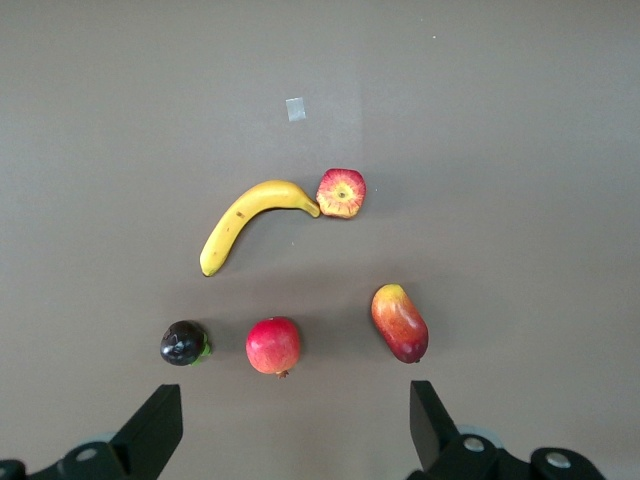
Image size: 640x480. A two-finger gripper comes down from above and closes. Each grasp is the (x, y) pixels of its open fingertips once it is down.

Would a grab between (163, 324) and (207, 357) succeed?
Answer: Yes

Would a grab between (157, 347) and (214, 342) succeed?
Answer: Yes

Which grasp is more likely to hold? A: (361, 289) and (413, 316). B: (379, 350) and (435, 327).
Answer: B

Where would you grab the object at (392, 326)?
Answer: [[375, 337], [424, 308]]

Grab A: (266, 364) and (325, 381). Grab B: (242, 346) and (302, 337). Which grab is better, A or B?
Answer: B

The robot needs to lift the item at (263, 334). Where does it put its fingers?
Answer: [[243, 337], [304, 351]]

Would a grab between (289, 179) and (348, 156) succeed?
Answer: No

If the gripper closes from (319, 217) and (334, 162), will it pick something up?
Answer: Yes

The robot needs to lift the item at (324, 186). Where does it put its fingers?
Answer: [[327, 222], [351, 161]]

